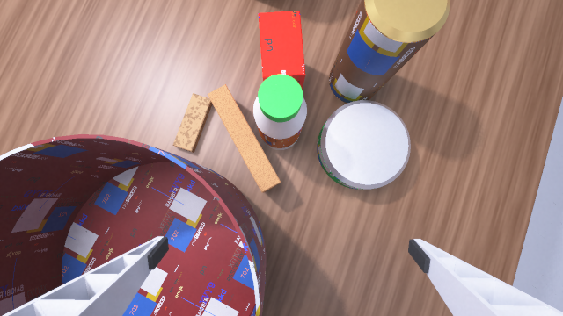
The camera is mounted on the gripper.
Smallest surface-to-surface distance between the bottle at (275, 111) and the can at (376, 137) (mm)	19
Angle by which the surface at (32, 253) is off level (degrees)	88
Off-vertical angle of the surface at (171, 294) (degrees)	90
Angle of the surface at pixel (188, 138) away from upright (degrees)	90
